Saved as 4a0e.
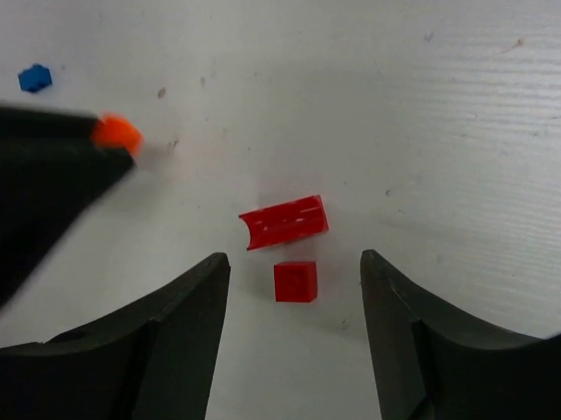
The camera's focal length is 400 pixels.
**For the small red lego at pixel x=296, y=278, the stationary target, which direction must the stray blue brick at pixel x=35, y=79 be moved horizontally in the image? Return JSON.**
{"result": "right"}

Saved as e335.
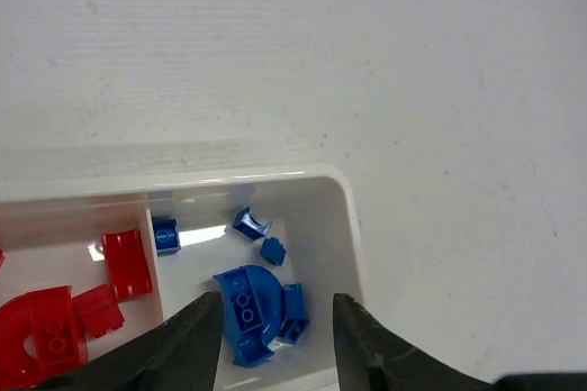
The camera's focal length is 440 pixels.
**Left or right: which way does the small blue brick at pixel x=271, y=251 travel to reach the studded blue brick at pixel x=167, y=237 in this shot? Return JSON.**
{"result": "left"}

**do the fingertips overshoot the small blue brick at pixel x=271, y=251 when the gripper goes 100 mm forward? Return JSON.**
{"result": true}

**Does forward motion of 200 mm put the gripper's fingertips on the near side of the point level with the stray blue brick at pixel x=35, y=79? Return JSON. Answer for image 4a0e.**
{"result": false}

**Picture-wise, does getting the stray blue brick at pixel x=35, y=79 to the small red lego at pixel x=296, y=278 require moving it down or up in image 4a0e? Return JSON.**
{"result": "down"}

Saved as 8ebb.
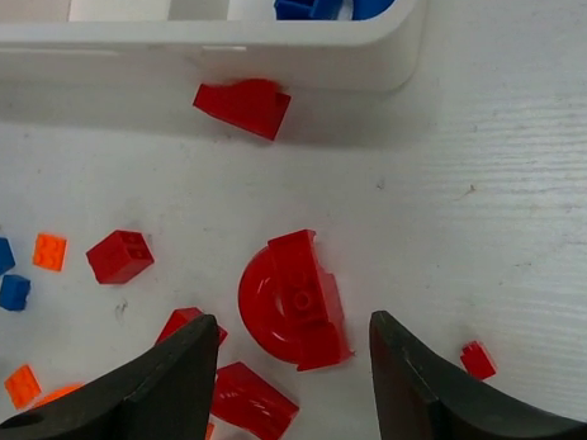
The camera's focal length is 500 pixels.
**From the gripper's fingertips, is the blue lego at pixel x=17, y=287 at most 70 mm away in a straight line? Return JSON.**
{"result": false}

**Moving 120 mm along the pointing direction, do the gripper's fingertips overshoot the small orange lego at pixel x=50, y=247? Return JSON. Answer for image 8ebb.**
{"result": true}

